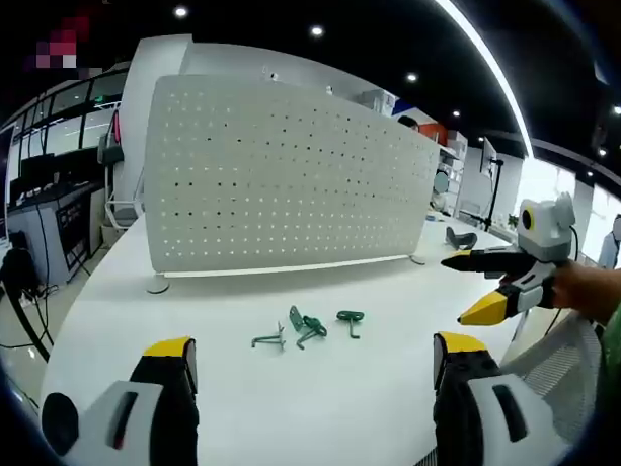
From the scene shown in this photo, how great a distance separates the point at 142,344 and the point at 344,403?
0.268 m

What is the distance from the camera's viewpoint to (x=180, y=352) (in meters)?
0.076

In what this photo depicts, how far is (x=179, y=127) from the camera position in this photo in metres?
0.269

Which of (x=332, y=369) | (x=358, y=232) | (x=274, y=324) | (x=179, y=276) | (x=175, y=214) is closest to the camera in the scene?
(x=332, y=369)

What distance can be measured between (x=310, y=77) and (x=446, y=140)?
11.813 feet

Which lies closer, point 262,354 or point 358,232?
point 262,354

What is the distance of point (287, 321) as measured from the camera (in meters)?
0.308

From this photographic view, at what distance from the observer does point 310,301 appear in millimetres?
366

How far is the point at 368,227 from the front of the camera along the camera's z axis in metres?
0.509

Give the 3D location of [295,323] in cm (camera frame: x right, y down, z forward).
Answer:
(-2.2, 13.3, 29.4)

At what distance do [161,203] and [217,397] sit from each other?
0.308 m

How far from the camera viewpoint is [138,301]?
26.0 cm

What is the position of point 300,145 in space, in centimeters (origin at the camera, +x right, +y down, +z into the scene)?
(-1.9, -16.0, 36.9)

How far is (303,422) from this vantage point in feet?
0.505

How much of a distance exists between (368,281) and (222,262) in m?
0.314

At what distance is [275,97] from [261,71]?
2716mm

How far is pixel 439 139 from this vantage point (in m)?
3.906

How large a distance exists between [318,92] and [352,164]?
16.5 centimetres

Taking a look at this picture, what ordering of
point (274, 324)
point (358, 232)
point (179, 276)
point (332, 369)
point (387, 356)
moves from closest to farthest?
point (332, 369) → point (387, 356) → point (274, 324) → point (179, 276) → point (358, 232)

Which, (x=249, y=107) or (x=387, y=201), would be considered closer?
(x=249, y=107)

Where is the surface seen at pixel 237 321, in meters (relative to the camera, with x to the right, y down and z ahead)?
(-0.109, 0.132, 0.288)

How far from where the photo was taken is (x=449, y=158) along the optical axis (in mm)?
3660

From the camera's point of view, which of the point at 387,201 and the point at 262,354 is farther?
the point at 387,201
